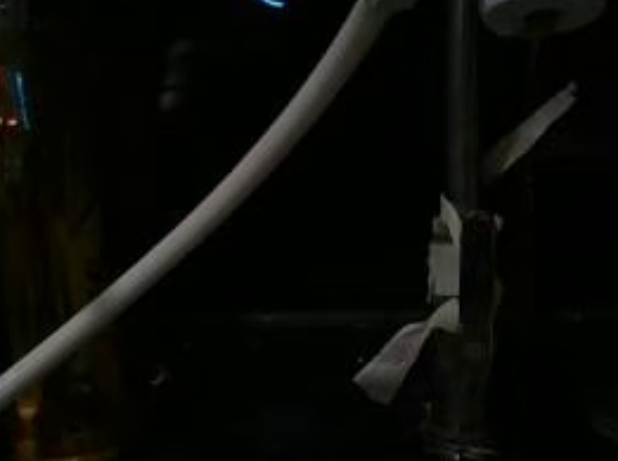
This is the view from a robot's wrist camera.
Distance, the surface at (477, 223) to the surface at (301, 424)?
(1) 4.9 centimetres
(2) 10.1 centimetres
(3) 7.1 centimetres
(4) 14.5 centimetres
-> (4)
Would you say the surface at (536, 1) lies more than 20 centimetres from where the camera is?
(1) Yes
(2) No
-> (1)
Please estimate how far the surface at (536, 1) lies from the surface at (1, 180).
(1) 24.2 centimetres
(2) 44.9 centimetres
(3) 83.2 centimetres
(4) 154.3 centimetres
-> (1)
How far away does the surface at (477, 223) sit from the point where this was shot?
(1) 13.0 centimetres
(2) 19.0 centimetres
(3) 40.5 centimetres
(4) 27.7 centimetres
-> (3)
